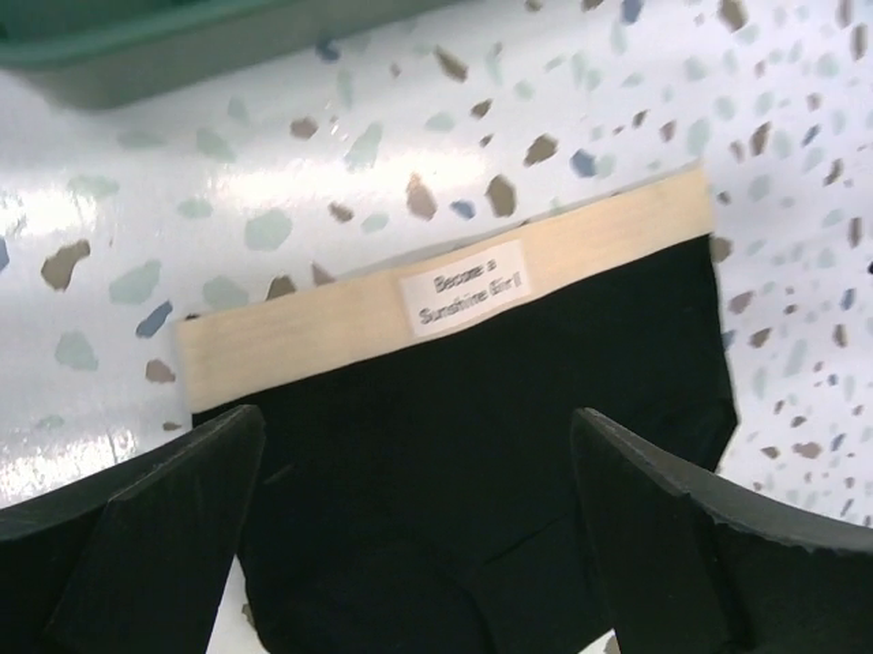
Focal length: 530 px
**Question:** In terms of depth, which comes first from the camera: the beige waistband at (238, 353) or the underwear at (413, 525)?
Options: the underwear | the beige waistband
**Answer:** the beige waistband

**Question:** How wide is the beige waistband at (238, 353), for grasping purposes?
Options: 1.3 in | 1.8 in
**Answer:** 1.3 in

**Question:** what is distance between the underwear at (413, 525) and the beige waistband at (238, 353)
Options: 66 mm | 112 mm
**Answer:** 112 mm

